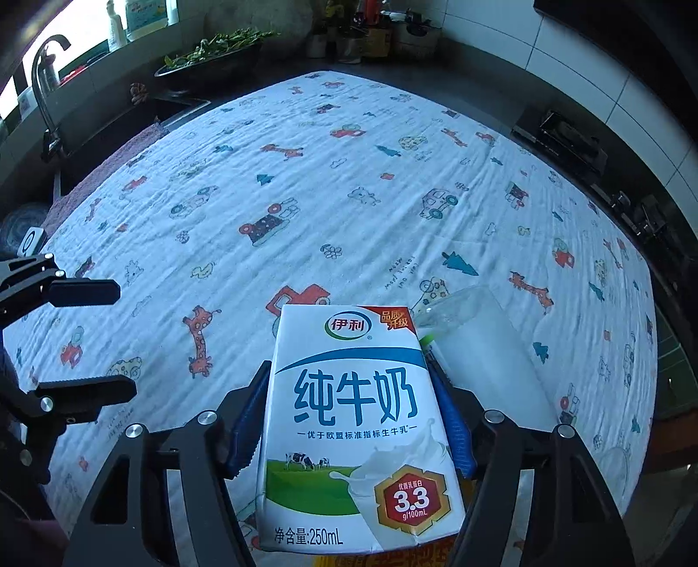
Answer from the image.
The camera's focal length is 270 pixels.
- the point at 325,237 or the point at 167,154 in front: The point at 325,237.
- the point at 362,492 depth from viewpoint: 6.8 centimeters.
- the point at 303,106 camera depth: 32.7 centimeters.
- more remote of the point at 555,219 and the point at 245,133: The point at 245,133.
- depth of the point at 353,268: 19.0 centimeters.
